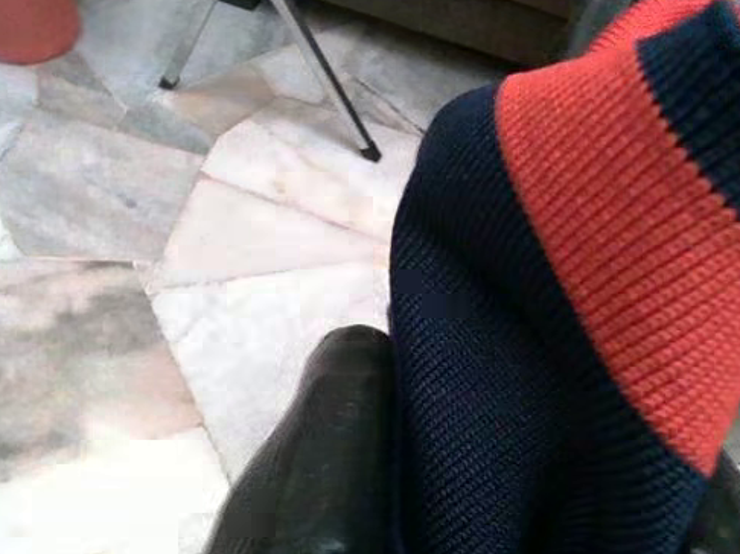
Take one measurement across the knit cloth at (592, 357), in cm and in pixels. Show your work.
Physical span ≈ 4.1 cm
Edge pixels: (392, 255), (728, 427)
Span in pixels = sqrt((728 - 392)^2 + (427 - 255)^2) = 377 px
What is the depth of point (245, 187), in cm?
102.3
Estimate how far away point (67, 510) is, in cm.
73.6
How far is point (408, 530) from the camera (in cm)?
6.6
